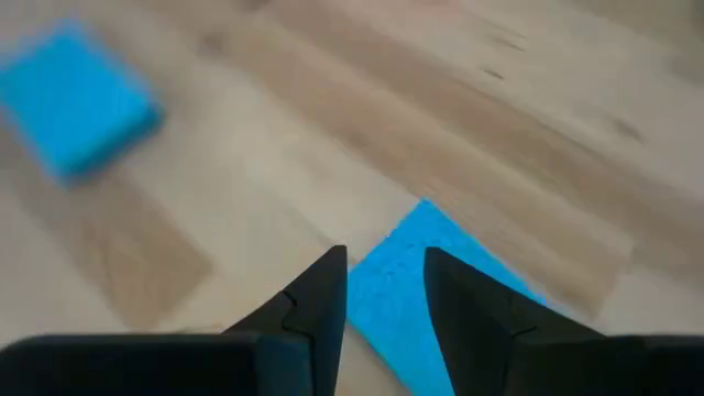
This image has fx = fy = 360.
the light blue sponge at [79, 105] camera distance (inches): 8
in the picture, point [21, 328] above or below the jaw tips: below
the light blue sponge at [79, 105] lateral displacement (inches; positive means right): -7
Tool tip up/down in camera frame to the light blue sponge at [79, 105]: up
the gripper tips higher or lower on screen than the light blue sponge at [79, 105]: lower
